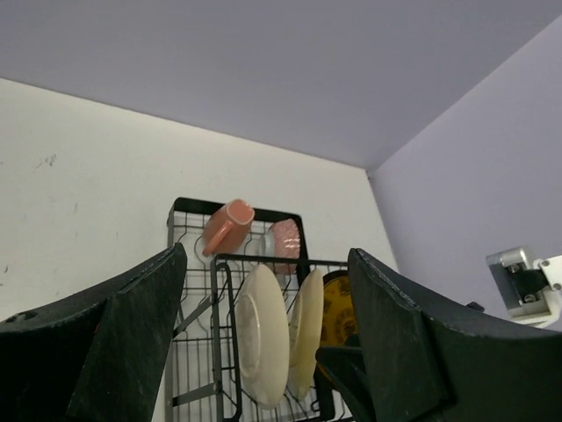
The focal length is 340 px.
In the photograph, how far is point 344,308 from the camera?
0.458 meters

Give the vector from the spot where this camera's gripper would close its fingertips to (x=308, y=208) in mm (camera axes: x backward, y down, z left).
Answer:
(-761, -29, -82)

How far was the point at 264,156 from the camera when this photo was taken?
36.44 inches

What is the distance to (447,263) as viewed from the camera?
0.901 meters

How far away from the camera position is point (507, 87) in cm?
82.0

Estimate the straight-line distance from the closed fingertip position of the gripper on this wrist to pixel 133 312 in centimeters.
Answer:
6.4

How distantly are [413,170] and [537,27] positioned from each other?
1.403 feet

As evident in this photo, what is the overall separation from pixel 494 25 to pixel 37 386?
0.955 metres

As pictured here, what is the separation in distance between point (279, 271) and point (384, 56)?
527 millimetres

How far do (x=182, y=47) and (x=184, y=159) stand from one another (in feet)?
0.767

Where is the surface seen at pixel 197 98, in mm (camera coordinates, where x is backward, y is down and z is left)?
(-781, -262, 188)

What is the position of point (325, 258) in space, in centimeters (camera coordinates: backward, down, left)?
(-85.2, 11.1, -11.3)

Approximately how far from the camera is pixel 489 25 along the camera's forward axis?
2.411 feet

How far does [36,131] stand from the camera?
2.117 ft

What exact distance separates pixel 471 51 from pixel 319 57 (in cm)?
36.3

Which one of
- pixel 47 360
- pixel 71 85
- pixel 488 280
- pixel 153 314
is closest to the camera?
pixel 47 360

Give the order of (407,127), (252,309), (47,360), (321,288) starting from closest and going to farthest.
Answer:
(47,360), (252,309), (321,288), (407,127)

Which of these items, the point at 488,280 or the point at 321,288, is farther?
the point at 488,280

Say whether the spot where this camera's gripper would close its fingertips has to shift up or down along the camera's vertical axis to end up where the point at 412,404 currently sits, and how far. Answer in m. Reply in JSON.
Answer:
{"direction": "down", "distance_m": 0.026}

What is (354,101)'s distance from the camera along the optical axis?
87.0 centimetres

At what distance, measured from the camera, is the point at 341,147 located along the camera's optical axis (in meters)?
1.024

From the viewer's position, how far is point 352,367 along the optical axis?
0.261 m

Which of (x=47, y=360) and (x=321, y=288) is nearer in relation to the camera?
(x=47, y=360)

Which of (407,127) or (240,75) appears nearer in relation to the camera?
(240,75)

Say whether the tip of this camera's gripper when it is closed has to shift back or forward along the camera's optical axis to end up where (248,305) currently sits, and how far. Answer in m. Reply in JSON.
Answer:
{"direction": "forward", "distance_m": 0.215}

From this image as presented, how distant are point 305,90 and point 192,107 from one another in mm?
268

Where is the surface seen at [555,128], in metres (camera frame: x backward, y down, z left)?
(-0.727, -0.180, -0.589)
